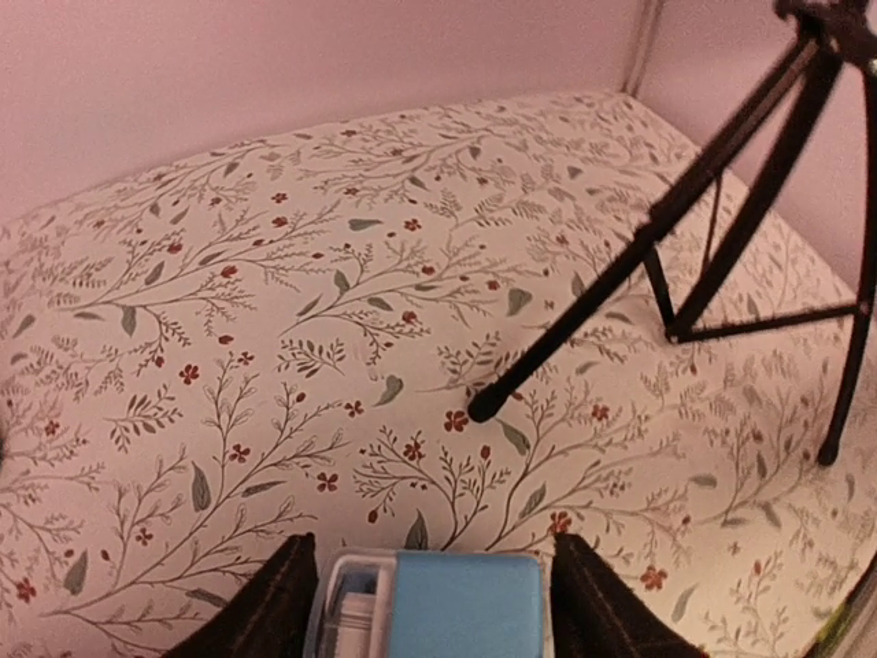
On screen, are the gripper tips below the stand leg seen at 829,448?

Yes.

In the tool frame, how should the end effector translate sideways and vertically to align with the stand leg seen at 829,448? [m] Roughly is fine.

To center the stand leg seen at 829,448 on the tool axis, the gripper moves 0.32 m to the right and 0.12 m down.

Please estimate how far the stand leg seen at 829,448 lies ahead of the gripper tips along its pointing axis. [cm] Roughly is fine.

Something like 14 cm.

